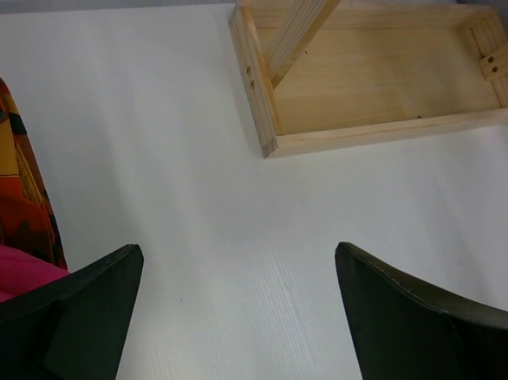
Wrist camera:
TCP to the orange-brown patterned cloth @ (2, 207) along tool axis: 0.086 metres
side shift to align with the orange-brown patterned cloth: 0.184 metres to the left
